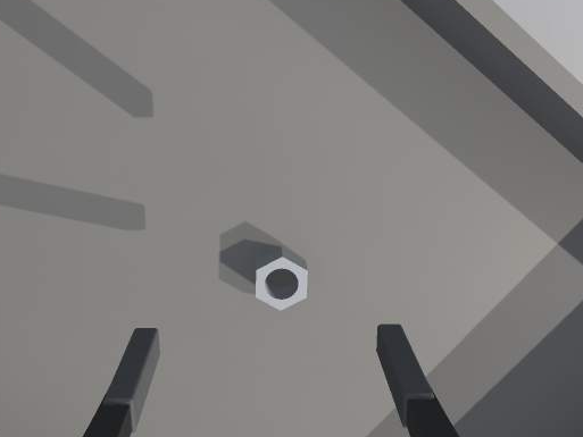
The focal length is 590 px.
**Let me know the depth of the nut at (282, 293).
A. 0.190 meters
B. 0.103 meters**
A

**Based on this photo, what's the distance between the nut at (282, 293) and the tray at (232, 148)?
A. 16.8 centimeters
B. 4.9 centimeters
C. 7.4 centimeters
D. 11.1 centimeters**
B

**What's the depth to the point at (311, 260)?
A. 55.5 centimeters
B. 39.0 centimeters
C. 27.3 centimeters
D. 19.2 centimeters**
D

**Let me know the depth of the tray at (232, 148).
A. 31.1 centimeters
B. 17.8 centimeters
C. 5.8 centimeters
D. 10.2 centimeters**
B

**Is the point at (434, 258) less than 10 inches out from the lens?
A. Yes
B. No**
A

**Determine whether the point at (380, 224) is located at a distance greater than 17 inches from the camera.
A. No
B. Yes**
A

